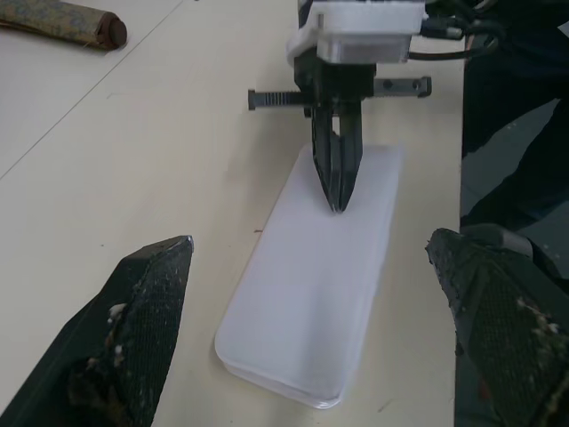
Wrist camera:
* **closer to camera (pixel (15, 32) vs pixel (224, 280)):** pixel (224, 280)
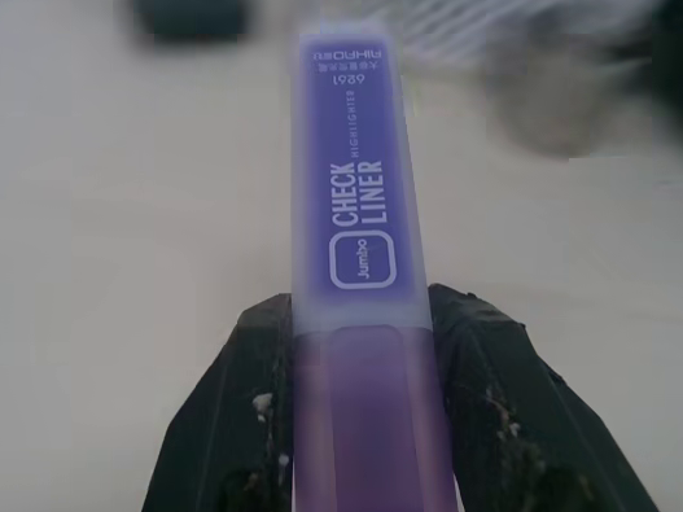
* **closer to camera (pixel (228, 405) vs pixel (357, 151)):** pixel (228, 405)
